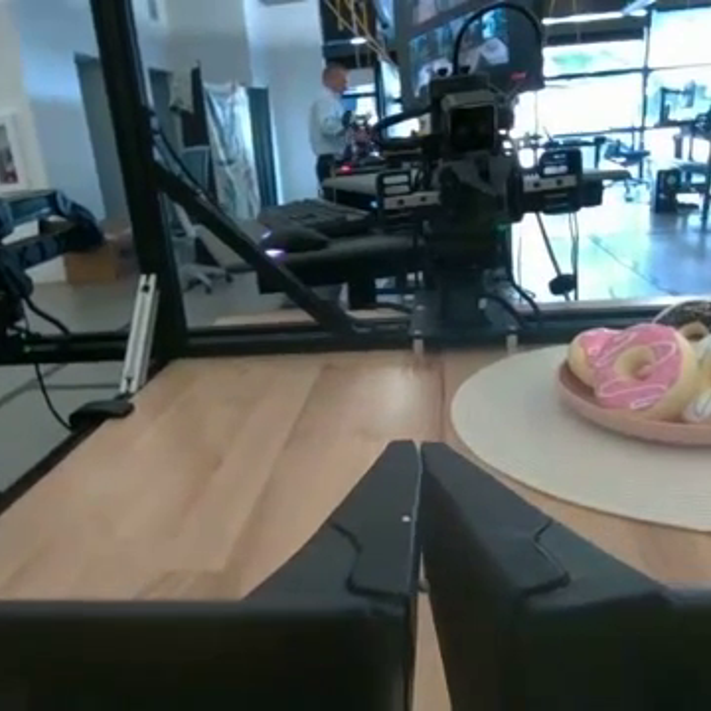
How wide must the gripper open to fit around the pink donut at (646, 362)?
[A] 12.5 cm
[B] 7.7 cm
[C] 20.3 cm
[B]
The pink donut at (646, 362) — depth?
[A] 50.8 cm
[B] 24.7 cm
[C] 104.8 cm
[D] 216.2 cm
[A]
